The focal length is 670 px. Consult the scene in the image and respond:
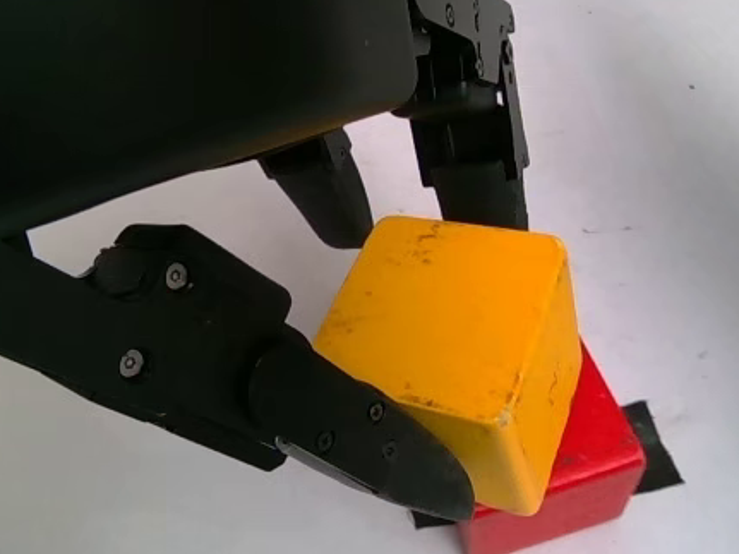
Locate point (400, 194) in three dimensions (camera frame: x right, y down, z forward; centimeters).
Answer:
(1.4, -3.7, 30.4)

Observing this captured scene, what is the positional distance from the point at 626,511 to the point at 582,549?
0.066 ft

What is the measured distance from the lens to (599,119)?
0.312 meters

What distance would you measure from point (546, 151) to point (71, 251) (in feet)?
0.728

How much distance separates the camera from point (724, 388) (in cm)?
24.7

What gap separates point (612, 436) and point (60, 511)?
0.625 feet

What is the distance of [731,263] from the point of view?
27.3 cm

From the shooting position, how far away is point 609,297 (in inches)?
10.58

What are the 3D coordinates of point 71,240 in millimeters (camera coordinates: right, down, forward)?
(-138, -17, 308)

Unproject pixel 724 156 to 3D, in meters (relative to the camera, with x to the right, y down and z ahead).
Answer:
(0.158, -0.054, 0.299)

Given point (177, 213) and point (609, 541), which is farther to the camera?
point (177, 213)

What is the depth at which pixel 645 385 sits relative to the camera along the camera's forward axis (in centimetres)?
25.0

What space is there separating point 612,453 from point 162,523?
152 millimetres

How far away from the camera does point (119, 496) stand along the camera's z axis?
24.3cm

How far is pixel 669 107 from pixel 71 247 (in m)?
0.286

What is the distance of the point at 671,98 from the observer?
1.036 ft

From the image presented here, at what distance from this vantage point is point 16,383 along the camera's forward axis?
0.268m

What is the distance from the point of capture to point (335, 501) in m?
0.234
